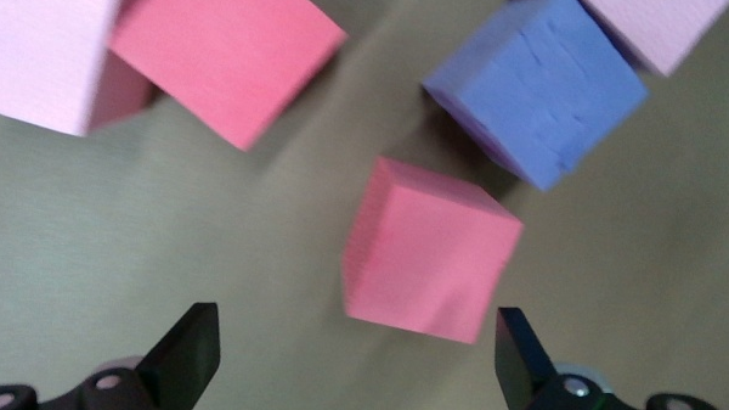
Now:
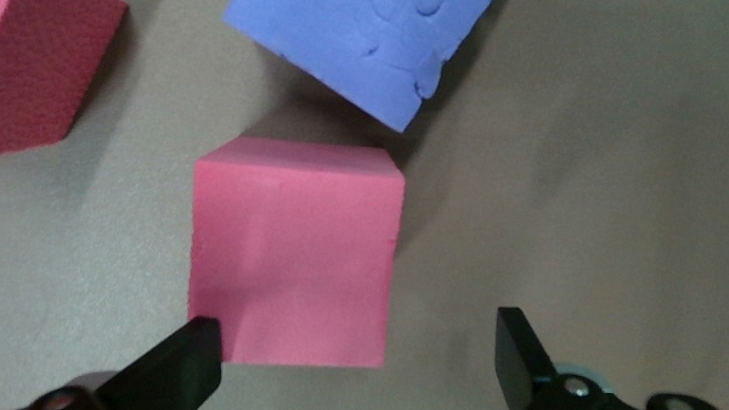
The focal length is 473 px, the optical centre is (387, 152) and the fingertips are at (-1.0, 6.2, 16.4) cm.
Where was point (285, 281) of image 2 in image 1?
[427, 275]
